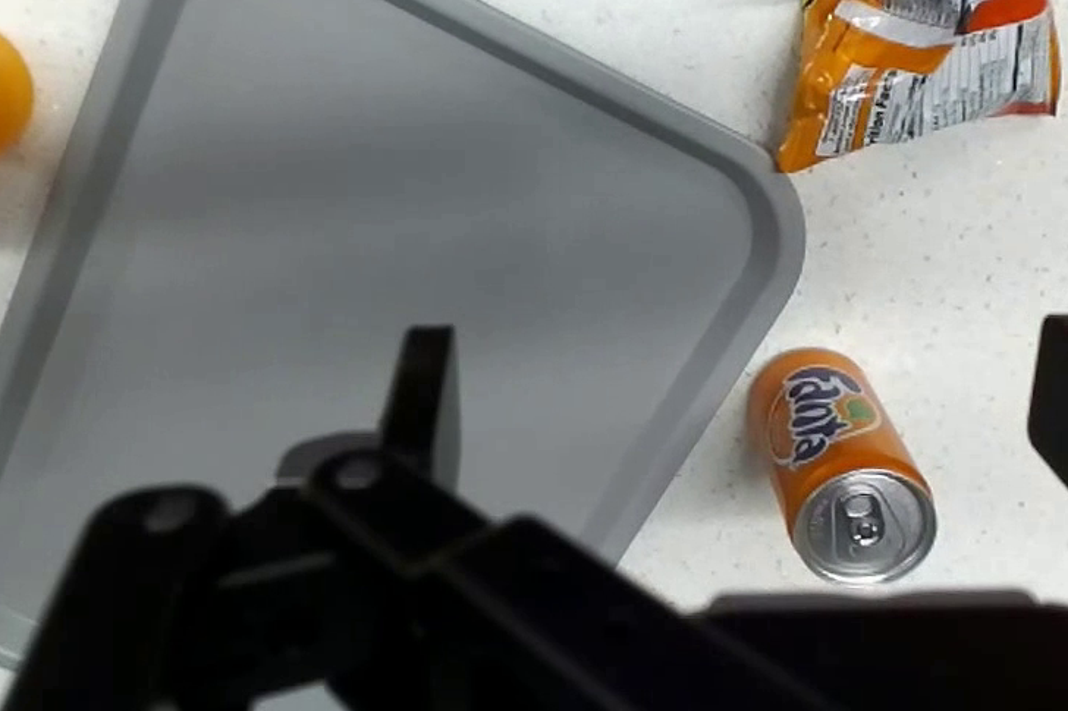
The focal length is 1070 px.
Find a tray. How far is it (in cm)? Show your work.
Location: (301, 241)
Endpoints: (31, 244), (673, 480)
Apparent size = √((673 - 31)² + (480 - 244)²) = 684 px
True size ≈ 30.5 cm
Depth = focal length × true size / apparent size = 1070 × 30.5 / 684 = 47.7 cm
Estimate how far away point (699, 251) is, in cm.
47.8
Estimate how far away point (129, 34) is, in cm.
43.2
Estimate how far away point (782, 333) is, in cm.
49.3
